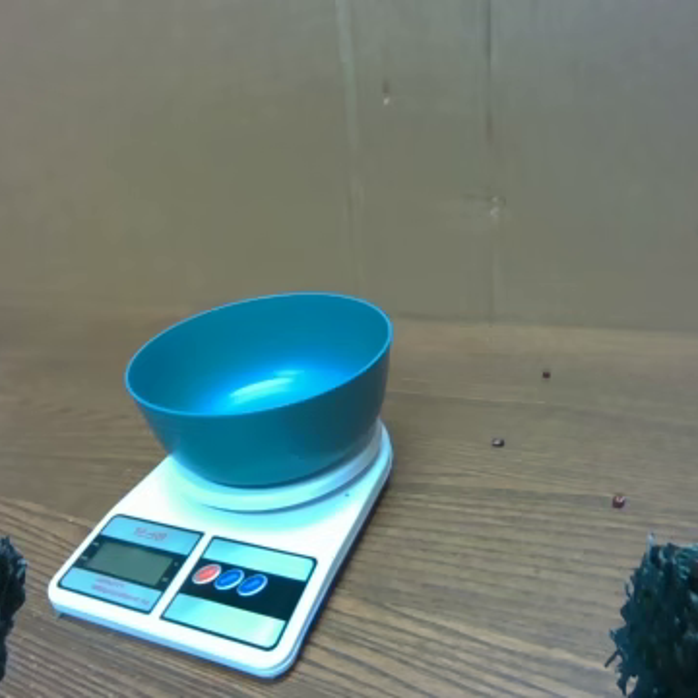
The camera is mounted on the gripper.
**Based on this wrist cam shot, is the blue bowl @ (x=262, y=384) left of where the TCP is now?
Options: No | Yes**
Yes

**What lateral offset do the fingertips have to make up to be aligned with the white scale @ (x=223, y=553)?
Options: 6 cm left | 6 cm right**
6 cm left

**Please tell me the depth of the white scale @ (x=223, y=553) as seen from the camera.
Options: 18 cm | 25 cm | 35 cm**
35 cm

**find the forward offset of the blue bowl @ (x=262, y=384) from the fingertips along the tool axis
Options: 34 cm | 17 cm | 9 cm | 4 cm**
34 cm

